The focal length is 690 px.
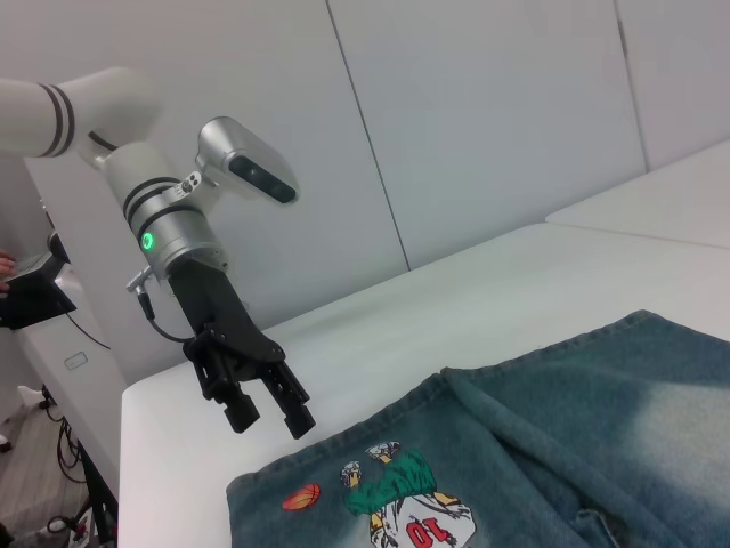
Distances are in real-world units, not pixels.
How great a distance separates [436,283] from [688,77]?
0.501 meters

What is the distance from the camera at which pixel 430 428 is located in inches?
20.02

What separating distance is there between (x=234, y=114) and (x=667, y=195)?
0.552 meters

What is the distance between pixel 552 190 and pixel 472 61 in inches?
8.51

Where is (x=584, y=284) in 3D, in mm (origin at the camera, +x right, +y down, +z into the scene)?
(213, 8, 691)

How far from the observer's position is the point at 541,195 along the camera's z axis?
0.983 meters

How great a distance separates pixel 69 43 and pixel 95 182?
0.153 metres

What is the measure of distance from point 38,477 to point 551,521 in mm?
2182

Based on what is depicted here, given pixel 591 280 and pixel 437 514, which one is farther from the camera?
pixel 591 280

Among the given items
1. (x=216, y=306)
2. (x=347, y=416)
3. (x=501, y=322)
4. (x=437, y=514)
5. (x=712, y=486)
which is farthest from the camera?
(x=501, y=322)

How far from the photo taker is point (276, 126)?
2.831ft

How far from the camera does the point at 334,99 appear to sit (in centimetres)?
87.5

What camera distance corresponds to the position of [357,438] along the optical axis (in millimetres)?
534

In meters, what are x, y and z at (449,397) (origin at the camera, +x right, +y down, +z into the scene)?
(0.061, 0.093, 0.530)

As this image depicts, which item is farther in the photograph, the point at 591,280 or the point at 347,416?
the point at 591,280

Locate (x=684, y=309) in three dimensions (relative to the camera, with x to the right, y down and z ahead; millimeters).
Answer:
(257, 27, 570)

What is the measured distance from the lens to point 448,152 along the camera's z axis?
3.053 ft

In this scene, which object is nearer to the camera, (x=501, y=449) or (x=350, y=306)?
(x=501, y=449)

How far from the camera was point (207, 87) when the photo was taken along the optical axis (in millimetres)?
829

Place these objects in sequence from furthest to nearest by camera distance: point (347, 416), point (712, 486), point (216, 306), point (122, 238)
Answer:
point (122, 238) > point (347, 416) > point (216, 306) > point (712, 486)

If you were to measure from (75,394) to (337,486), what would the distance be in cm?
115.9

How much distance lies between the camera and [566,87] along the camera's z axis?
3.126 ft

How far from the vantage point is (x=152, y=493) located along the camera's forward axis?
56.1cm
